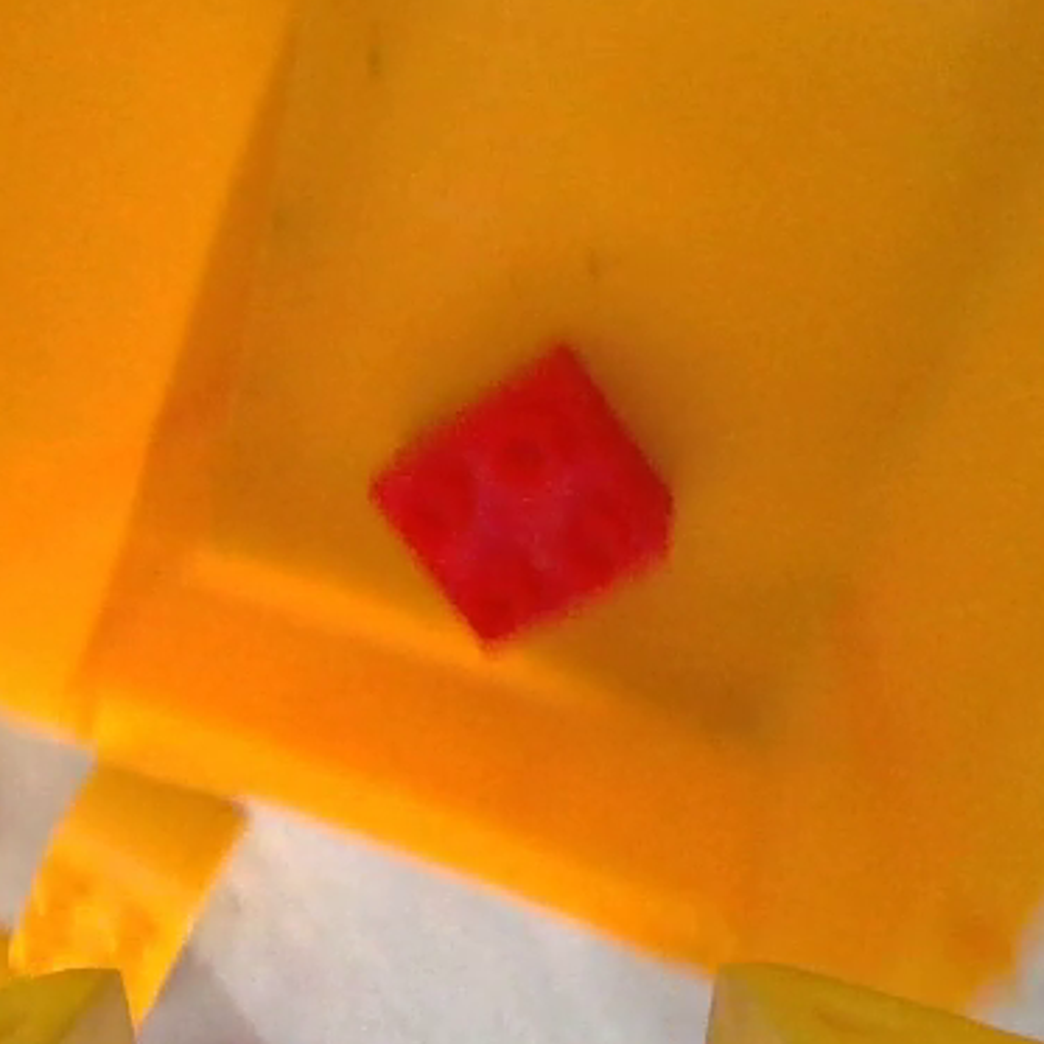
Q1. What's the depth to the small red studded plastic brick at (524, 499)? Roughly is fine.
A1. About 0.15m.

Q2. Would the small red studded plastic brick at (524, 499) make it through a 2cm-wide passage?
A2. No.

